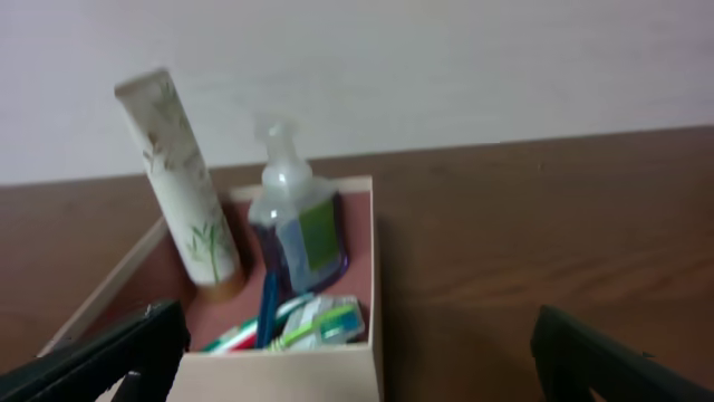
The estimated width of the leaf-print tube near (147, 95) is 1.8 inches.
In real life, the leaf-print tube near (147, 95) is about 7.9 inches long.
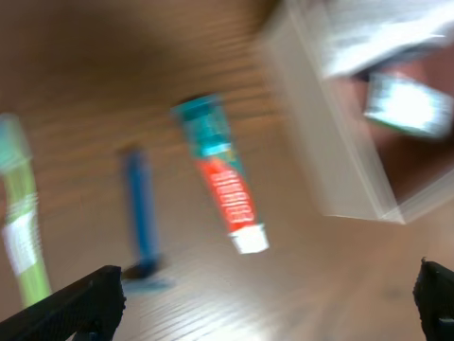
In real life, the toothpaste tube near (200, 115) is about 5.8 inches long.
